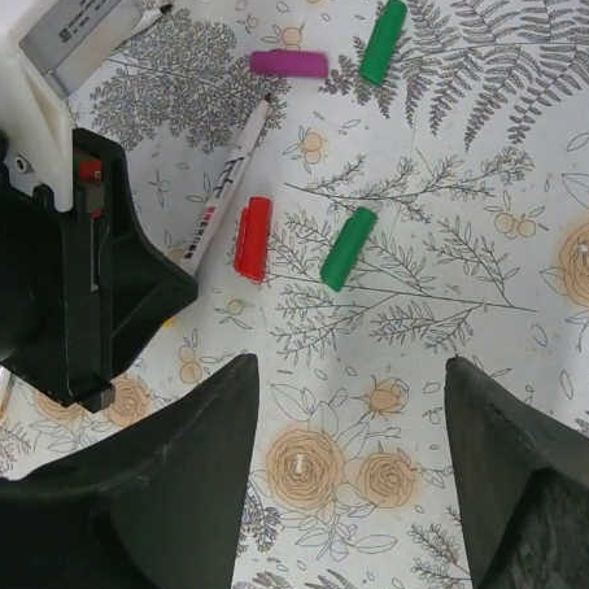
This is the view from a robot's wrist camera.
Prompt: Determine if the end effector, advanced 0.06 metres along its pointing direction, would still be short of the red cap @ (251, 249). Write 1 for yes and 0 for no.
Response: 1

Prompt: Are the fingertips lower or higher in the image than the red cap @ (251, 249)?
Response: lower

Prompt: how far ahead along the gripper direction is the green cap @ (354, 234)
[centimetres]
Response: approx. 11.6 centimetres

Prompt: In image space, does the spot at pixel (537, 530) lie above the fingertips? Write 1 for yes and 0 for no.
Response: 0

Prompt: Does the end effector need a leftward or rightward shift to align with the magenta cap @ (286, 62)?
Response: left

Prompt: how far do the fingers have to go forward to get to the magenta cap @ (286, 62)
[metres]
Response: approx. 0.196 metres

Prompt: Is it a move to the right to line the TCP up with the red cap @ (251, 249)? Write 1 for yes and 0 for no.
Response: 0

